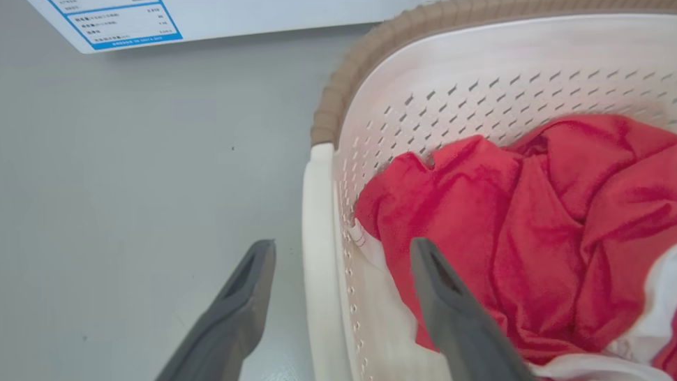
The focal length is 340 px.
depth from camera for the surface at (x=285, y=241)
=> 27.3 cm
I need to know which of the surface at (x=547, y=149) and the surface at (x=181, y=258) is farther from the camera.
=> the surface at (x=181, y=258)
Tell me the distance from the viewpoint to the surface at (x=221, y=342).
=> 7.2 cm
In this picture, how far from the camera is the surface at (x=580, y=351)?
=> 18.0 cm
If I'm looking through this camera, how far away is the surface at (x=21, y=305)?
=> 25.3 cm
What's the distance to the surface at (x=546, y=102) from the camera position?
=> 22.1 cm
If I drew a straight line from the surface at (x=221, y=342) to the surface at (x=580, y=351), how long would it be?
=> 20.4 cm
